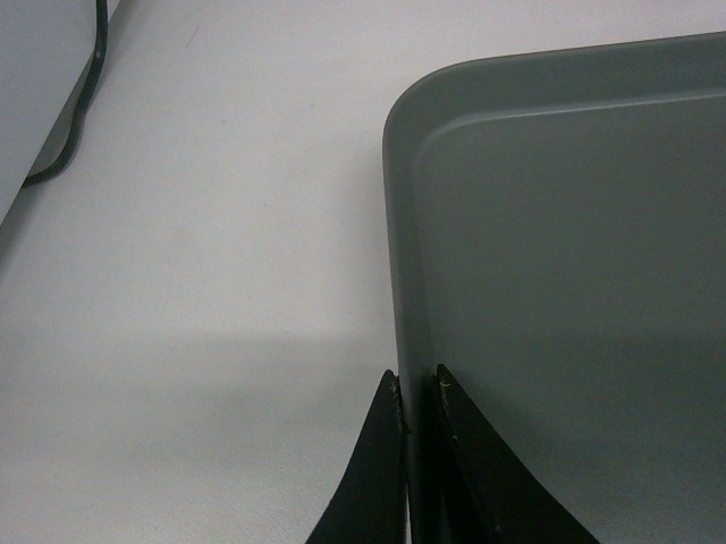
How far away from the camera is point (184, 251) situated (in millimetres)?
159

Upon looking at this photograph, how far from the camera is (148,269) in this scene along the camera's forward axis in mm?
158

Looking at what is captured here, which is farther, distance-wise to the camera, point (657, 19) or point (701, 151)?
point (657, 19)

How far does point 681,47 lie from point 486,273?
84 mm

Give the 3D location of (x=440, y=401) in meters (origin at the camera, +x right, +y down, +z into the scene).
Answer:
(0.013, 0.023, 0.085)

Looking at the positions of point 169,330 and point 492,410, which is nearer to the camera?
point 492,410

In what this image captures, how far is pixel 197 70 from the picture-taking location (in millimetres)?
215

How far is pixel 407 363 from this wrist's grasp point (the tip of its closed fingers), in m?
0.006

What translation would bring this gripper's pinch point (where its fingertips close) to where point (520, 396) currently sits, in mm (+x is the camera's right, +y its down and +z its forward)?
(27, 4, 6)

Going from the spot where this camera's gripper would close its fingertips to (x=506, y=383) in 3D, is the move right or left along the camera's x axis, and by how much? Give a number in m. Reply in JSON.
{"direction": "right", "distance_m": 0.024}

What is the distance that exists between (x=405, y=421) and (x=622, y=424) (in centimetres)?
4.8

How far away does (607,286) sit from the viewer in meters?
0.117

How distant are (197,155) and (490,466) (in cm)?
16.6

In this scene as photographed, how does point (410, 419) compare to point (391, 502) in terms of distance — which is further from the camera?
point (410, 419)

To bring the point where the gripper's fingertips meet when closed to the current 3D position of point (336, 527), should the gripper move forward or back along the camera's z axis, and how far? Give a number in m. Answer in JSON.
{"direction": "back", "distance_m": 0.040}

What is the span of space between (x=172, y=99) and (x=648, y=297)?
204 millimetres

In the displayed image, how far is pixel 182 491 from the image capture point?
0.118m

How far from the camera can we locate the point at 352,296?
13.3 cm

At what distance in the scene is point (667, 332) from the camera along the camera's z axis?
0.343 feet

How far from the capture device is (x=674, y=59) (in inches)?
5.13

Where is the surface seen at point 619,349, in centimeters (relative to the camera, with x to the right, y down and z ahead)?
(5.8, 1.6, 10.4)

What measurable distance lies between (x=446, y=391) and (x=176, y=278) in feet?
0.349

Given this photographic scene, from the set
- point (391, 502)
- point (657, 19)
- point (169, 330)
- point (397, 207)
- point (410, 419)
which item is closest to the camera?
point (391, 502)

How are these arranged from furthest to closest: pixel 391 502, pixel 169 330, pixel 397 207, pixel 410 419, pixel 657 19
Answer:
pixel 657 19 > pixel 169 330 > pixel 397 207 > pixel 410 419 > pixel 391 502

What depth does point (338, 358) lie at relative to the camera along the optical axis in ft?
0.414

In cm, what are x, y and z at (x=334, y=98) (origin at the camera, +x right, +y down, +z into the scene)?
(-1.4, -7.6, 18.8)

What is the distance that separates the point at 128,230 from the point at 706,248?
185 mm
